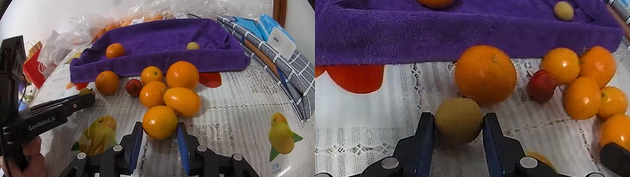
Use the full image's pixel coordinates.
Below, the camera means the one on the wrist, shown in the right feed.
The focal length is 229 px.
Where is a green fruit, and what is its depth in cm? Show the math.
Pixel: (458, 125)
Edge pixels: (434, 121), (482, 121)
Apparent size = 482 - 434 = 48 px
Actual size: about 2.4 cm
Depth = focal length * actual size / apparent size = 229 * 2.4 / 48 = 11.5 cm
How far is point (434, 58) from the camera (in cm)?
15.9
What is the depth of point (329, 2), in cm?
11.3
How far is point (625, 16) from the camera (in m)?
0.285
